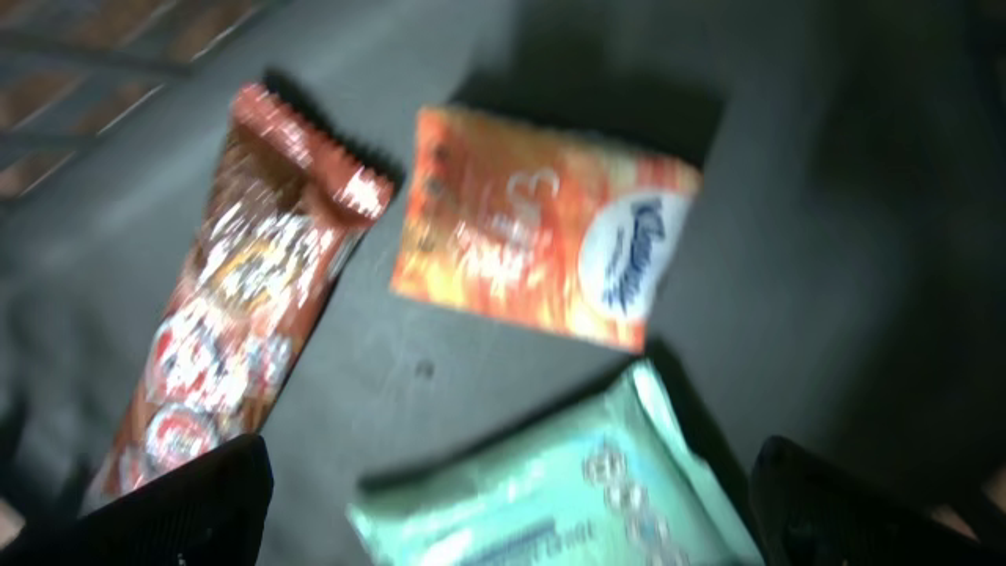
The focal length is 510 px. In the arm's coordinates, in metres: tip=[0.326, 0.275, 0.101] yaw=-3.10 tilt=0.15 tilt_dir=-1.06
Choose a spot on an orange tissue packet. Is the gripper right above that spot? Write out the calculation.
Orange tissue packet: at (541, 228)
Spot straight below the gripper: (519, 311)
Gap right in the image ≈ 0.006 m
Gap up in the image ≈ 0.035 m
Image right, in the arm's axes = (cos(yaw), sin(yaw)) = (cos(-3.10), sin(-3.10)) = (-0.999, -0.042)
Image up, in the arm's axes = (-sin(yaw), cos(yaw)) = (0.042, -0.999)
Move = gap right * image right + gap up * image up = 0.006 * (-0.999, -0.042) + 0.035 * (0.042, -0.999) = (-0.005, -0.035) m
New position = tip + move = (0.326, 0.275) + (-0.005, -0.035) = (0.321, 0.240) m
Distance to move = sqrt((-0.005)^2 + (-0.035)^2) = 0.035 m
Lined up (within 0.02 m)? 0.035 >= 0.02, so no
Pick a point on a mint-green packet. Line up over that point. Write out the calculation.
Mint-green packet: at (550, 496)
Spot straight below the gripper: (519, 311)
Gap right in the image ≈ 0.013 m
Gap up in the image ≈ -0.058 m
Image right, in the arm's axes = (cos(yaw), sin(yaw)) = (cos(-3.10), sin(-3.10)) = (-0.999, -0.042)
Image up, in the arm's axes = (-sin(yaw), cos(yaw)) = (0.042, -0.999)
Move = gap right * image right + gap up * image up = 0.013 * (-0.999, -0.042) + (-0.058) * (0.042, -0.999) = (-0.015, 0.057) m
New position = tip + move = (0.326, 0.275) + (-0.015, 0.057) = (0.311, 0.332) m
Distance to move = sqrt((-0.015)^2 + 0.057^2) = 0.059 m
Lined up already (within 0.02 m)? 0.059 >= 0.02, so no
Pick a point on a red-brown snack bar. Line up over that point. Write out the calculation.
Red-brown snack bar: at (236, 307)
Spot straight below the gripper: (519, 311)
Gap right in the image ≈ -0.088 m
Gap up in the image ≈ 0.004 m
Image right, in the arm's axes = (cos(yaw), sin(yaw)) = (cos(-3.10), sin(-3.10)) = (-0.999, -0.042)
Image up, in the arm's axes = (-sin(yaw), cos(yaw)) = (0.042, -0.999)
Move = gap right * image right + gap up * image up = -0.088 * (-0.999, -0.042) + 0.004 * (0.042, -0.999) = (0.088, 0.000) m
New position = tip + move = (0.326, 0.275) + (0.088, 0.000) = (0.414, 0.275) m
Distance to move = sqrt(0.088^2 + 0.000^2) = 0.088 m
Lined up already (within 0.02 m)? 0.088 >= 0.02, so no
